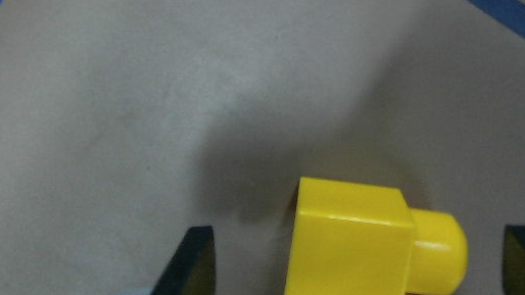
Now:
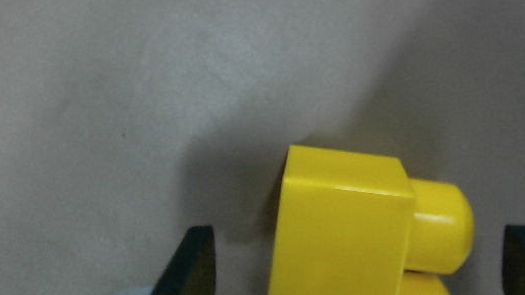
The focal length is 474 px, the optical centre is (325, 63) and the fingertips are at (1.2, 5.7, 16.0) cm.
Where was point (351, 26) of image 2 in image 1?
[357, 69]
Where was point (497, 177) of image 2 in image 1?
[488, 206]
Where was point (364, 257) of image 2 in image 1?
[369, 281]
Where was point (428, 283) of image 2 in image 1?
out of view
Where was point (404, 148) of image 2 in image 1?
[403, 178]
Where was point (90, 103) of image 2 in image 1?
[118, 139]
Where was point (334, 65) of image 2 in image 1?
[341, 105]
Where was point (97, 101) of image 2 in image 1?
[125, 137]
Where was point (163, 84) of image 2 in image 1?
[187, 121]
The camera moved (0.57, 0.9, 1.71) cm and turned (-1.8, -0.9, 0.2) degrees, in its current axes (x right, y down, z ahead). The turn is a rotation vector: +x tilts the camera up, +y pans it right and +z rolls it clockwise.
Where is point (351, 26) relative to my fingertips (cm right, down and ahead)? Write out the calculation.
Same point in image 1: (357, 69)
Lens distortion: small
Corrected for the turn = (357, 69) rotated by (1.8, 0.9, -0.2) degrees = (364, 54)
Disparity in y = 54 - 26 = 28 px
Pixels from centre = 54 - 63 = -9 px
Depth = (focal length * move down - pixels from centre * move ahead) / disparity = (474 * 0.9 - (-9) * 1.71) / 28 = (426.6 - (-15.39)) / 28 = 441.99 / 28 = 15.8 cm
Right of the camera = (x - centre x) * depth / focal length = (351 - 325) * 15.8 / 474 = 0.9 cm
Down from the camera = (y - centre y) * depth / focal length = (26 - 63) * 15.8 / 474 = -1.2 cm
Offset = (right, down, depth) - fingertips = (0.9, -1.2, 15.8) - (1.2, 5.7, 16.0) = (-0.3, -6.9, -0.2) cm
Would closing now pinch that exact spot? no
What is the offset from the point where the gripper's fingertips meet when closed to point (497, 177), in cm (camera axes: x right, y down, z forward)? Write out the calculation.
Same point in image 1: (488, 206)
Lens distortion: small
Corrected for the turn = (488, 206) rotated by (1.8, 0.9, -0.2) degrees = (495, 190)
Disparity in y = 190 - 177 = 13 px
Pixels from centre = 190 - 63 = 127 px
Depth = (focal length * move down - pixels from centre * move ahead) / disparity = (474 * 0.9 - 127 * 1.71) / 13 = (426.6 - 217.17) / 13 = 209.43 / 13 = 16.1 cm
Right of the camera = (x - centre x) * depth / focal length = (497 - 325) * 16.1 / 474 = 5.8 cm
Down from the camera = (y - centre y) * depth / focal length = (177 - 63) * 16.1 / 474 = 3.9 cm
Offset = (right, down, depth) - fingertips = (5.8, 3.9, 16.1) - (1.2, 5.7, 16.0) = (4.6, -1.8, 0.1) cm
Would closing now pinch that exact spot? maybe
